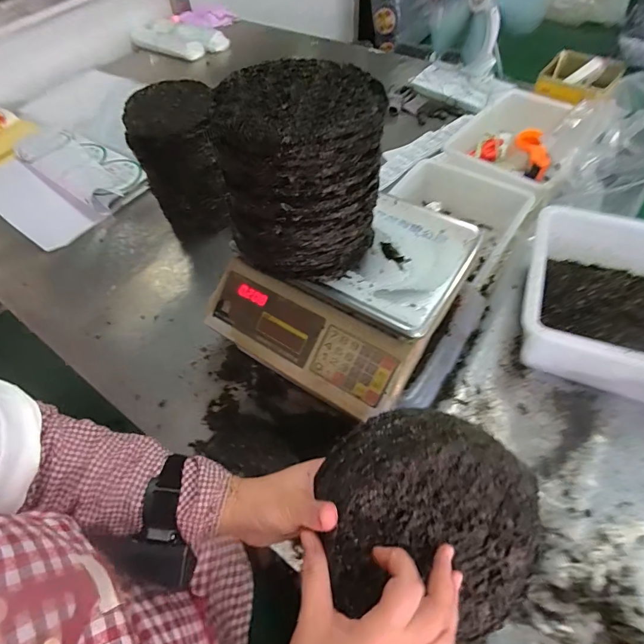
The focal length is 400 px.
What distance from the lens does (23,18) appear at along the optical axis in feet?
4.40

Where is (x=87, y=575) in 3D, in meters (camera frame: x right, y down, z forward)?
(-0.149, 0.160, 0.248)

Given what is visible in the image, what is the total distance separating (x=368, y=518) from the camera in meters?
0.32

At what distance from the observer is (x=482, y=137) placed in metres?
1.12

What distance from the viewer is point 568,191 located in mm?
949

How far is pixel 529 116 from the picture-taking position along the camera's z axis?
46.39 inches

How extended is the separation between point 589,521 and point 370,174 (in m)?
0.49

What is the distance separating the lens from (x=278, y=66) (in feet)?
1.70

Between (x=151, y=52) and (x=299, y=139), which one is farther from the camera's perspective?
(x=151, y=52)

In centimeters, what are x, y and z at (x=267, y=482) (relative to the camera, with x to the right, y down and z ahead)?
(-5.2, 14.8, 37.0)

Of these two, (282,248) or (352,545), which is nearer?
(352,545)

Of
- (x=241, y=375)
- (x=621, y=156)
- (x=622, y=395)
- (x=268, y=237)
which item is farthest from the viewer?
(x=621, y=156)

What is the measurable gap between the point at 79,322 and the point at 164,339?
224 mm

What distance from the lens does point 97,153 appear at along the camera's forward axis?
1.21 m

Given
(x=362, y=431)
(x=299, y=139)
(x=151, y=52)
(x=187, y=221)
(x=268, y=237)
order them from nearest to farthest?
1. (x=362, y=431)
2. (x=299, y=139)
3. (x=268, y=237)
4. (x=187, y=221)
5. (x=151, y=52)

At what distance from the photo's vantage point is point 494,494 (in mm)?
352

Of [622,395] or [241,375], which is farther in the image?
[241,375]

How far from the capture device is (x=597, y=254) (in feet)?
2.30

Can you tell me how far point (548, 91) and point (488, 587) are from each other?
132.1 cm

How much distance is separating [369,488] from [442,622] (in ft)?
0.33

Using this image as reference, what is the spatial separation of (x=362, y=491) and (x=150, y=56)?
1.99m

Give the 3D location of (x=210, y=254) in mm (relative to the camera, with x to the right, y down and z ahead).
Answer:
(-297, -177, 1047)

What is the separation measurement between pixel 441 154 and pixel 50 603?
125.6 cm
